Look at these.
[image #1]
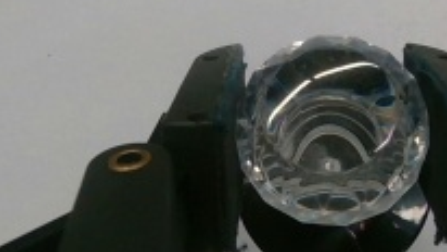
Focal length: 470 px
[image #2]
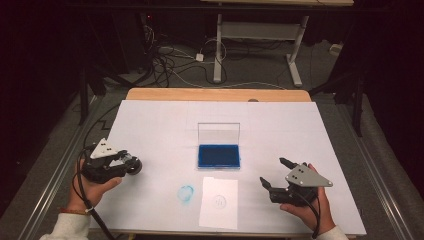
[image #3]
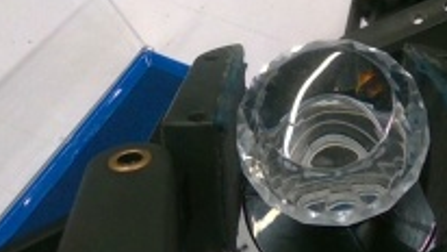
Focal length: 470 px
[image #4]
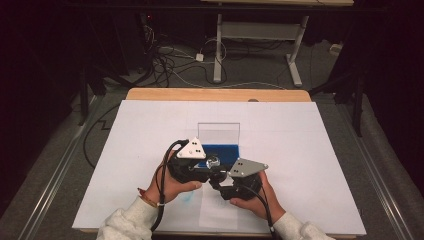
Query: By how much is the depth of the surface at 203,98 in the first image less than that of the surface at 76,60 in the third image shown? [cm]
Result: 21.1
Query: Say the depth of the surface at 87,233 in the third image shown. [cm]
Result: 6.6
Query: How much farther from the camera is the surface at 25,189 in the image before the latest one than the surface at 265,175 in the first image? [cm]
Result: 14.4
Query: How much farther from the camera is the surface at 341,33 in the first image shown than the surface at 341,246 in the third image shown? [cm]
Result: 11.1
